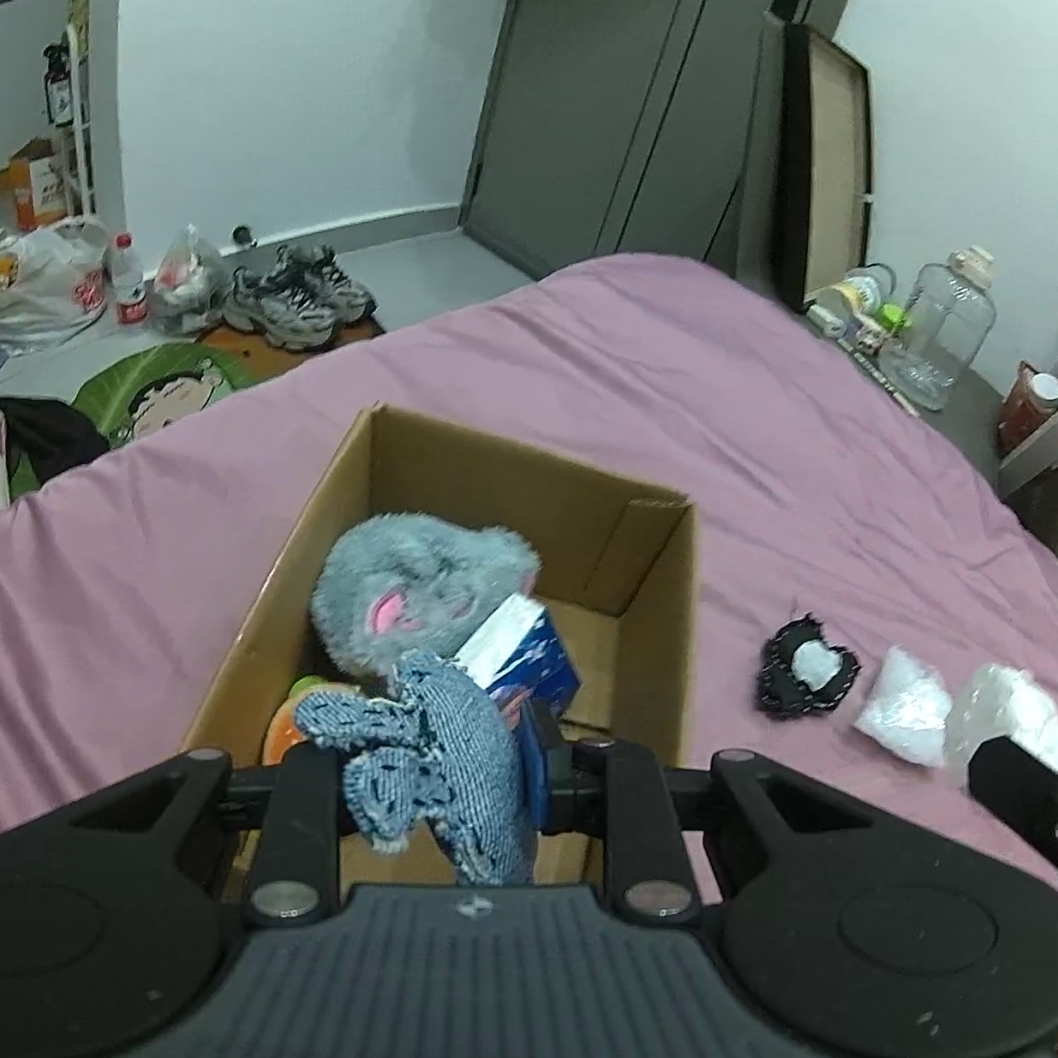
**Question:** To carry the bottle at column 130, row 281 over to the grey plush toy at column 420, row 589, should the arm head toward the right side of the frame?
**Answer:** Yes

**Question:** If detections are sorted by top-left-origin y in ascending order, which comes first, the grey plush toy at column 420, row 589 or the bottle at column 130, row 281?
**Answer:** The bottle

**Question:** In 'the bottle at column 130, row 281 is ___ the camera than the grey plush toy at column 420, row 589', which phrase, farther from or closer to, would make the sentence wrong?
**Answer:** Closer to

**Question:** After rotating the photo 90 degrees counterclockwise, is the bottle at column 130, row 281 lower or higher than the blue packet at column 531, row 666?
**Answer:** Lower

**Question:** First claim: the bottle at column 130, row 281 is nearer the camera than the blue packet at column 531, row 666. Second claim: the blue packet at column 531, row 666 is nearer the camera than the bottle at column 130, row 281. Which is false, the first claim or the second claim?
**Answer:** The first claim

